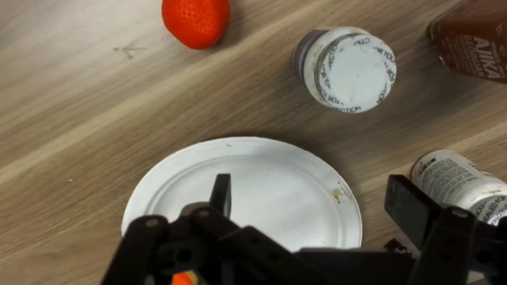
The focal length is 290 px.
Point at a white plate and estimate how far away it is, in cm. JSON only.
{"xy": [273, 190], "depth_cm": 26.7}
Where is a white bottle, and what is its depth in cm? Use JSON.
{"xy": [451, 182], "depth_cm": 21.7}
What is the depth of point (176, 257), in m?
0.112
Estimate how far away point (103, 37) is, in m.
0.220
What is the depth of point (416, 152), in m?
0.256
